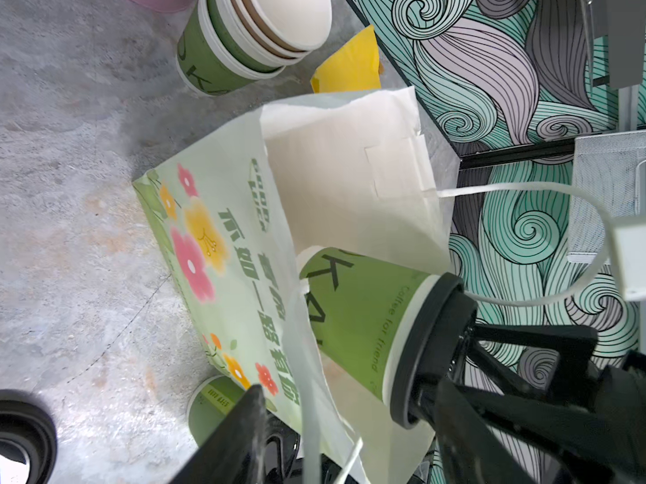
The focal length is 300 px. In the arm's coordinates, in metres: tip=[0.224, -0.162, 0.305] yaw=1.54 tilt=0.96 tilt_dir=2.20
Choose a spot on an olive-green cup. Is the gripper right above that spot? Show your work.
Olive-green cup: pixel (356, 317)
Where the gripper would land: (128, 293)
Error right in the picture ≈ 0.068 m
Error up in the picture ≈ 0.001 m
Picture right, in the arm's axes = (cos(yaw), sin(yaw)) = (cos(1.54), sin(1.54)) = (0.031, 1.000)
Picture up, in the arm's axes = (-sin(yaw), cos(yaw)) = (-1.000, 0.031)
Move = error right · picture right + error up · picture up = 0.068 · (0.031, 1.000) + 0.001 · (-1.000, 0.031) = (0.001, 0.068) m
New position = tip + move = (0.224, -0.162) + (0.001, 0.068) = (0.225, -0.094) m
Length of the move = √(0.001² + 0.068²) = 0.068 m
Lined up (within 0.02 m)? 0.068 ≥ 0.02, so no
